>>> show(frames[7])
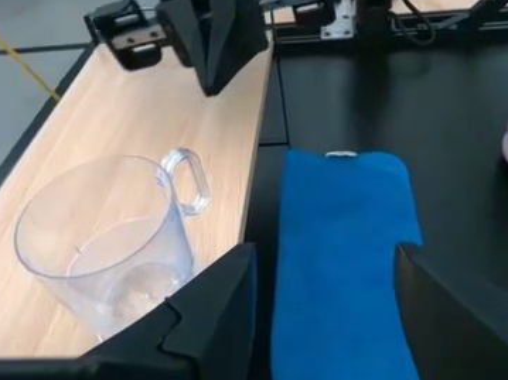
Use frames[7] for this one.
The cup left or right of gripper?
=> left
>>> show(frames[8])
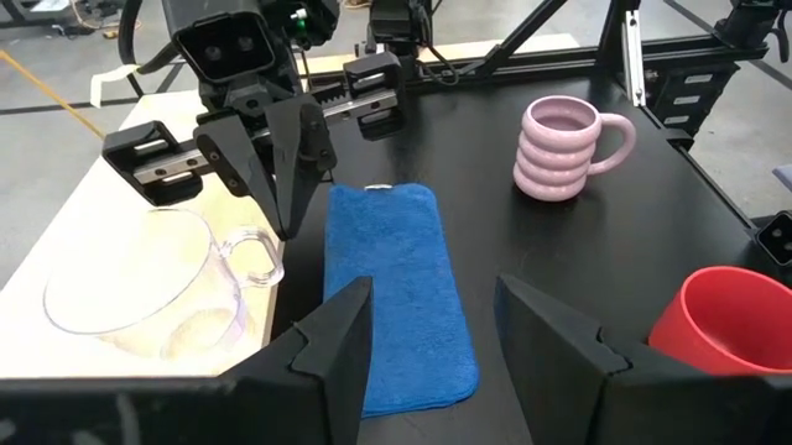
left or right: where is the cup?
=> left
